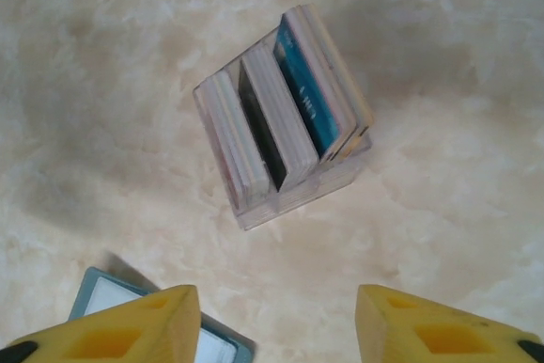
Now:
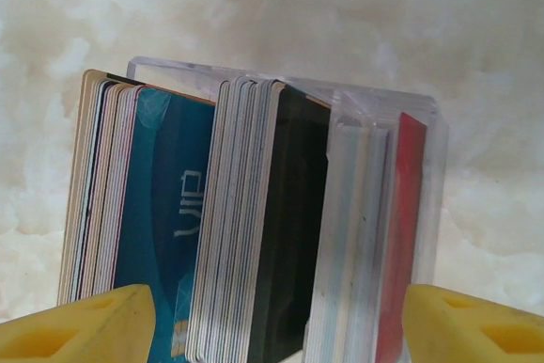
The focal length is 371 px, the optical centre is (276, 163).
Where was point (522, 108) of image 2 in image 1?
[440, 121]
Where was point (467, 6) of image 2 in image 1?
[418, 56]
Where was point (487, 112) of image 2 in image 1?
[417, 120]
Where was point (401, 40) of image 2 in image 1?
[374, 72]
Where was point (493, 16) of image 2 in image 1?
[433, 63]
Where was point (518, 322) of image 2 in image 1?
on the gripper
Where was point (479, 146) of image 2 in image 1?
[408, 140]
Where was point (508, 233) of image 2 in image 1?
[415, 196]
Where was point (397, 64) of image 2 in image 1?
[369, 85]
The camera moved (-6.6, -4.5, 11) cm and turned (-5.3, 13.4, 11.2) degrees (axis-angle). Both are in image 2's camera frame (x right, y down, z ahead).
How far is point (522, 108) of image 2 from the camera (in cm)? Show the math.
Same point in image 1: (440, 121)
Lens distortion: small
With the camera's turn undone = (440, 121) rotated by (5.3, -13.4, -11.2) degrees = (333, 68)
Shift in x = 333 - 522 = -189 px
Pixels from centre = 333 - 276 = 57 px
Depth = (focal length · move right - pixels from centre · move ahead) / shift = (371 · (-6.6) - 57 · 11) / (-189) = (-2448.6 - 627) / (-189) = -3075.6 / (-189) = 16.3 cm
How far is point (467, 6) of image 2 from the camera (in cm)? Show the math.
Same point in image 1: (418, 56)
Lens distortion: small
With the camera's turn undone = (418, 56) rotated by (5.3, -13.4, -11.2) degrees = (303, 8)
Shift in x = 303 - 467 = -164 px
Pixels from centre = 303 - 276 = 27 px
Depth = (focal length · move right - pixels from centre · move ahead) / shift = (371 · (-6.6) - 27 · 11) / (-164) = (-2448.6 - 297) / (-164) = -2745.6 / (-164) = 16.7 cm
